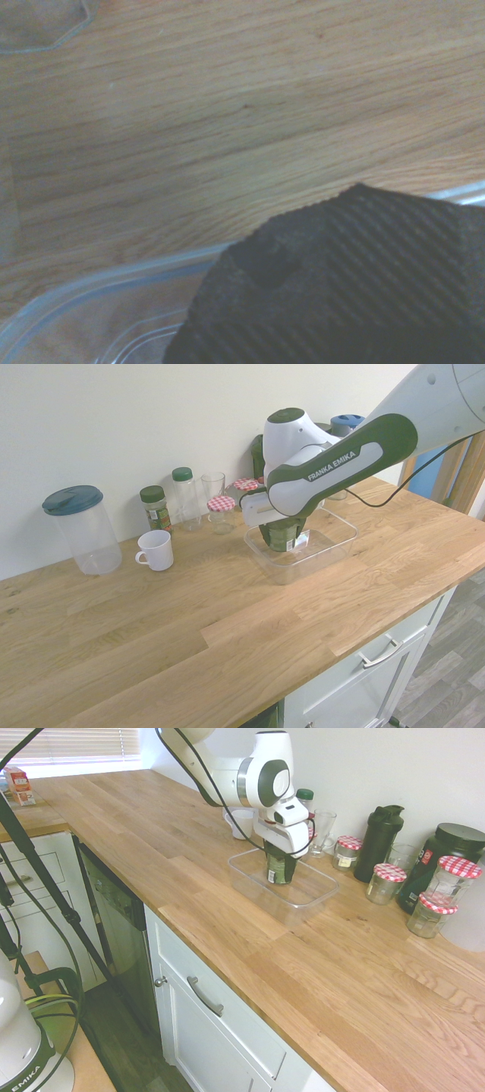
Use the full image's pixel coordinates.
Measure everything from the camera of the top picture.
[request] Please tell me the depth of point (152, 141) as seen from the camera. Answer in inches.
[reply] 8.3 in.
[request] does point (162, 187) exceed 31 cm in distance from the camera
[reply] No.
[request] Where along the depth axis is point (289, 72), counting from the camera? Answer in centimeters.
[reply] 22.3 cm.
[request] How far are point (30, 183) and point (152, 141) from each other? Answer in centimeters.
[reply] 5.5 cm.
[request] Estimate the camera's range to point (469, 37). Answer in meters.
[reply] 0.233 m.
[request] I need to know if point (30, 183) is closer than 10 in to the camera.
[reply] Yes.
